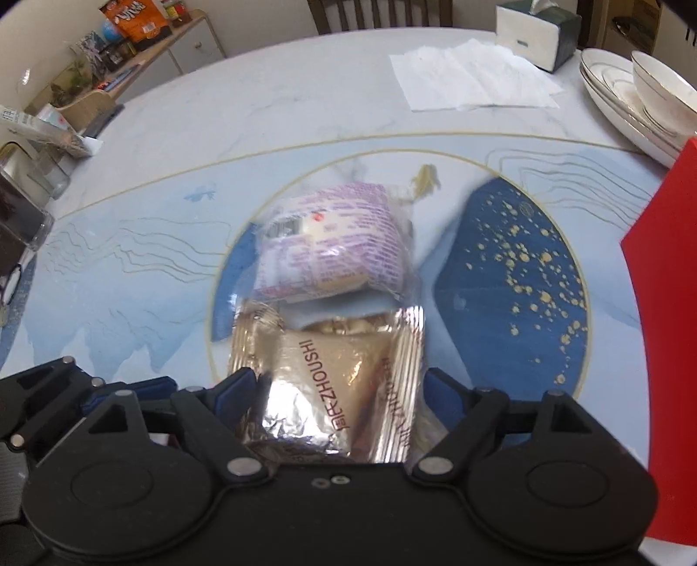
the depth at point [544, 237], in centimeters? around 18.6 cm
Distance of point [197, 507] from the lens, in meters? around 0.043 m
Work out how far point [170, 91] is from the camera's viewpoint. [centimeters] around 42.4 cm
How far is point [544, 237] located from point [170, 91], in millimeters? around 591 mm
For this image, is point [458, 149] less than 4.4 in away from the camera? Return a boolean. false
